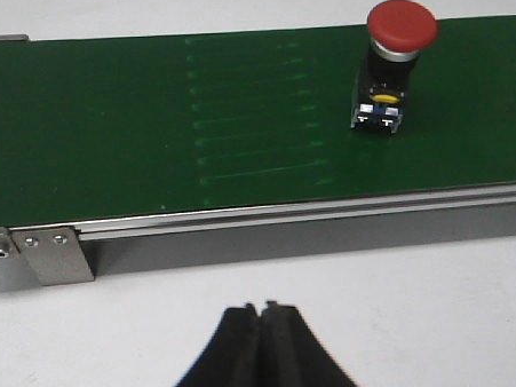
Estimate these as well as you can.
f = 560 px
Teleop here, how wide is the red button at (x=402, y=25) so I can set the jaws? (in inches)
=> approximately 1.5 inches
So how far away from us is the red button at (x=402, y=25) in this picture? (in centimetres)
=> approximately 30.5 centimetres
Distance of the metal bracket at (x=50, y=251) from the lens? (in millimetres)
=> approximately 331 millimetres
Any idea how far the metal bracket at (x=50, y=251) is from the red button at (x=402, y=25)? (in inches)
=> approximately 9.3 inches
